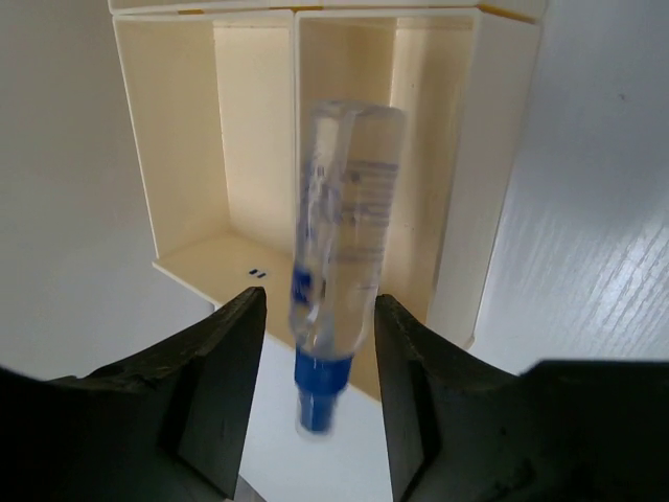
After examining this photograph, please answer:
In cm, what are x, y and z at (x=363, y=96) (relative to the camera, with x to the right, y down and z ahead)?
(1.4, -7.7, 20.0)

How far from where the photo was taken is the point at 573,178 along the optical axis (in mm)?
179

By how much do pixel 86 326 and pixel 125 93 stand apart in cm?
18.1

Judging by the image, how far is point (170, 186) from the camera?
0.972 feet

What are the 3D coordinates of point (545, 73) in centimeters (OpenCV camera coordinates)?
(8.9, -7.7, 17.2)

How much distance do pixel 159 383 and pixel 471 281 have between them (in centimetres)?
16.4

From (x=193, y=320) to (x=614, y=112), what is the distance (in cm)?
38.0

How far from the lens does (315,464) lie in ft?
1.34

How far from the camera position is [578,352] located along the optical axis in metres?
0.20

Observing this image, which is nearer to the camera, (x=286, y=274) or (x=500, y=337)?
(x=500, y=337)

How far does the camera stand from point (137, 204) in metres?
0.32

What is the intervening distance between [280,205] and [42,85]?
161 millimetres

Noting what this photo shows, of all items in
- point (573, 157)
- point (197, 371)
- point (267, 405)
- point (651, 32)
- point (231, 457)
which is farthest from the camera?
point (267, 405)

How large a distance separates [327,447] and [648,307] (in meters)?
0.30

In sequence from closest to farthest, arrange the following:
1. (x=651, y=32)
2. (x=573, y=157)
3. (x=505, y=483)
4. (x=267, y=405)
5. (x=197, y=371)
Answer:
(x=505, y=483) < (x=197, y=371) < (x=651, y=32) < (x=573, y=157) < (x=267, y=405)

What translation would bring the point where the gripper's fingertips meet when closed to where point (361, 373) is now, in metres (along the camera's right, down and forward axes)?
(0.020, 0.046, 0.065)

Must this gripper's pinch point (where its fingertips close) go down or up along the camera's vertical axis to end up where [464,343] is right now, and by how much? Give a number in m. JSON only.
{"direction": "down", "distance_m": 0.034}

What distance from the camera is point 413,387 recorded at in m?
0.07

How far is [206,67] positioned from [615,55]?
9.68 inches

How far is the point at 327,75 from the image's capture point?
17.7 cm

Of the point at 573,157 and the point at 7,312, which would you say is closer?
the point at 573,157

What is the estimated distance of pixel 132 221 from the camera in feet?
1.05

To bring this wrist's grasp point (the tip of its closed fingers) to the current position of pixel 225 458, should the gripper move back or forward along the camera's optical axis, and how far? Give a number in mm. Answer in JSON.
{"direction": "back", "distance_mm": 49}

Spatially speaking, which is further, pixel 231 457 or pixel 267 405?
pixel 267 405

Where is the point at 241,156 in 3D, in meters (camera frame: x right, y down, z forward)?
(-0.070, -0.075, 0.312)

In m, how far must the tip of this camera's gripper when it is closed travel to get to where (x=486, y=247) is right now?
0.10

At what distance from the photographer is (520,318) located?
8.55 inches
